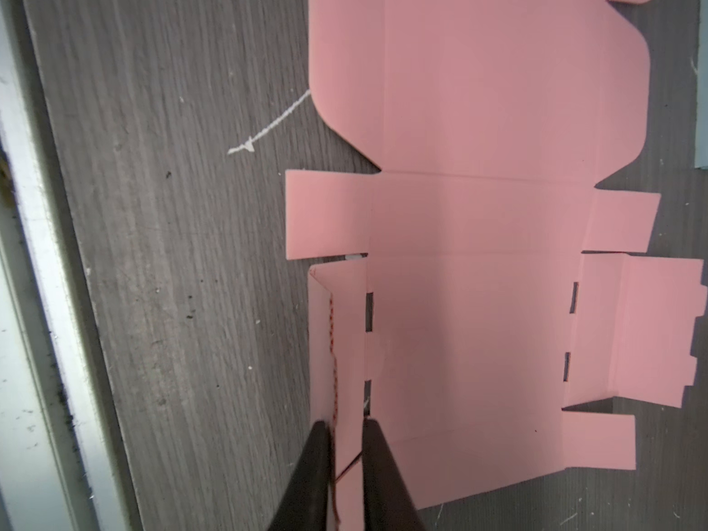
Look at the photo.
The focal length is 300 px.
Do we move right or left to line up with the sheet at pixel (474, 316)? right
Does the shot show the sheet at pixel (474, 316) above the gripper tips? yes
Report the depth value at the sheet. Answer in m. 0.182
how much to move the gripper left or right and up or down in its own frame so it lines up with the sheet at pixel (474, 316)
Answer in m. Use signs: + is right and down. [0.078, 0.022]
